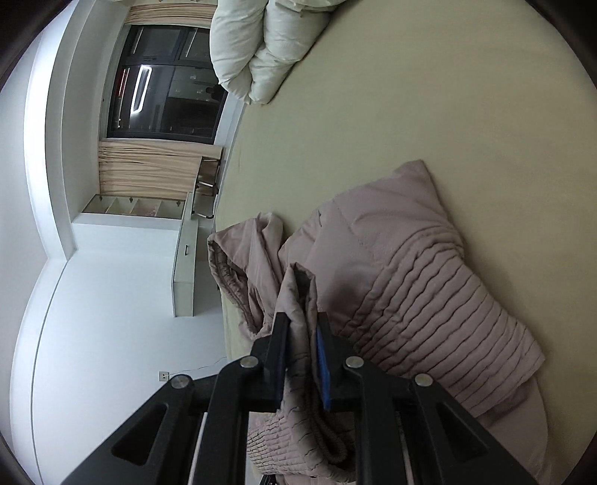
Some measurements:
[request] Which sits closer to the camera, the spot at (452, 377) or the spot at (230, 95), in this frame? Answer in a sentence.
[reply] It's the spot at (452, 377).
[request] Judging from the image, how far is the spot at (144, 289) from the spot at (452, 377)? Tell me briefly.
[reply] 2.5 m or so.
[request] I'd like the distance from the camera to the spot at (165, 146). Answer in a sentence.
[reply] That's 2.2 m.
[request] What's the camera's distance to the spot at (144, 289)? Tell me briefly.
[reply] 1.9 m.
[request] Please determine how far apart the spot at (230, 95) and the spot at (165, 146) are. Answer in a sentence.
[reply] It's about 1.0 m.
[request] I want to know how far the spot at (184, 160) is from the spot at (361, 281). Tell me briefly.
[reply] Around 3.0 m.
[request] Find which of the spot at (361, 281) and the spot at (291, 390) lies farther from the camera. Answer in a sentence.
[reply] The spot at (361, 281) is farther.
